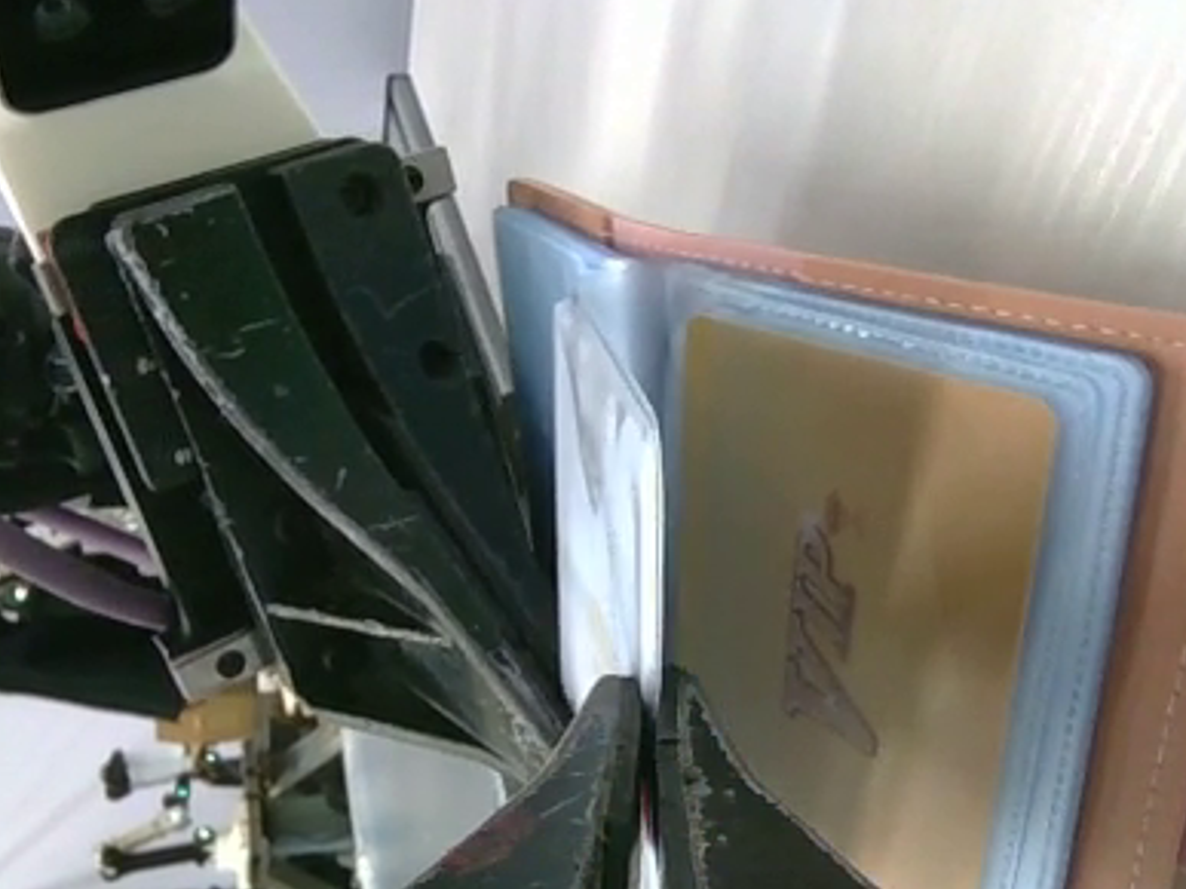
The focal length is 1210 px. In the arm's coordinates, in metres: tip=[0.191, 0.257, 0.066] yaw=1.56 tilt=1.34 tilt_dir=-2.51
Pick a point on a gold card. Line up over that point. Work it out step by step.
Gold card: pixel (859, 495)
Spot straight below the gripper: (821, 694)
Offset right in the image ≈ 0.013 m
Offset up in the image ≈ 0.025 m
Image right, in the arm's axes = (cos(yaw), sin(yaw)) = (cos(1.56), sin(1.56)) = (0.011, 1.000)
Image up, in the arm's axes = (-sin(yaw), cos(yaw)) = (-1.000, 0.011)
Move = offset right · image right + offset up · image up = 0.013 · (0.011, 1.000) + 0.025 · (-1.000, 0.011) = (-0.025, 0.013) m
Goal = tip + move = (0.191, 0.257) + (-0.025, 0.013) = (0.166, 0.270) m
Length of the move = √((-0.025)² + 0.013²) = 0.028 m
Lined up already (within 0.02 m)? 0.028 ≥ 0.02, so no
